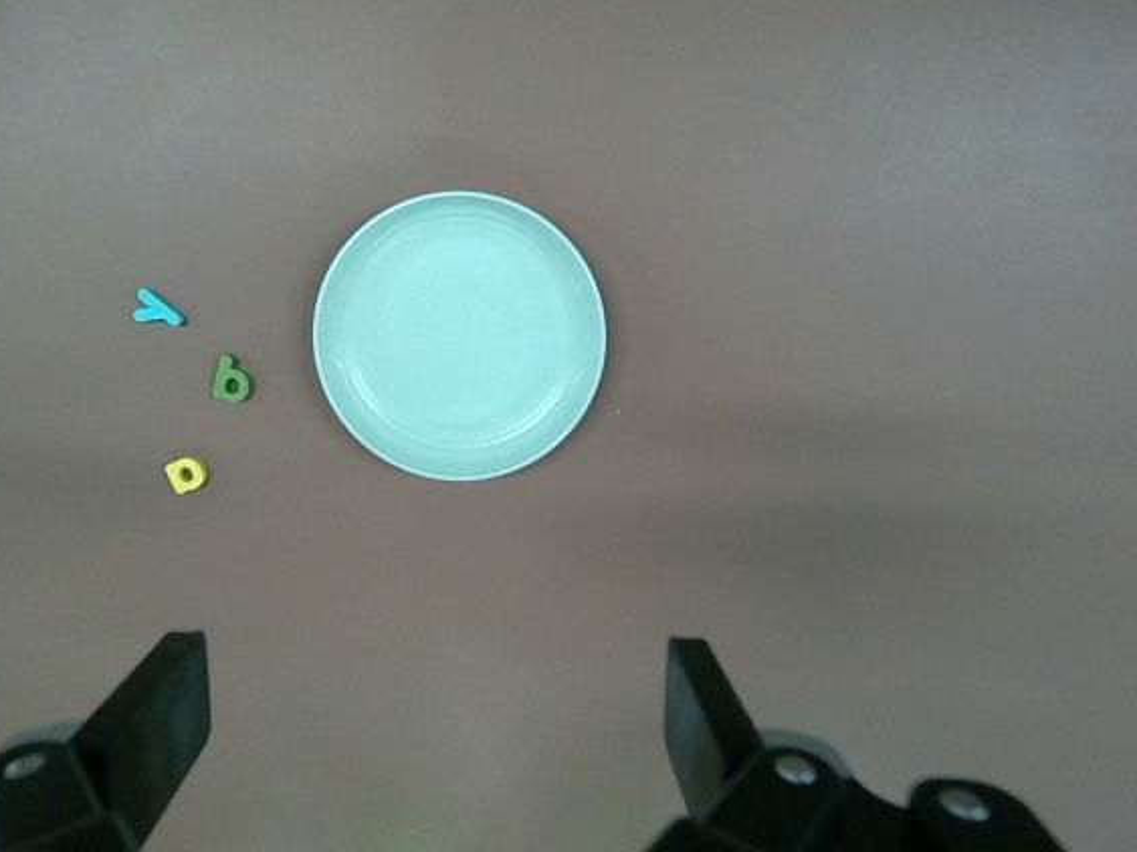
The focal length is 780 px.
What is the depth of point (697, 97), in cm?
52.4
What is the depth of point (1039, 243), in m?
0.541
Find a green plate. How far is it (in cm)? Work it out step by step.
Location: (461, 336)
Opposite edges: (314, 336), (604, 336)
Size in the image = 604 - 314 = 290 px
Real size ≈ 19.7 cm
Distance from the camera = focal length · real size / size in the image = 780 · 19.7 / 290 = 53.0 cm
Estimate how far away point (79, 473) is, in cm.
57.8
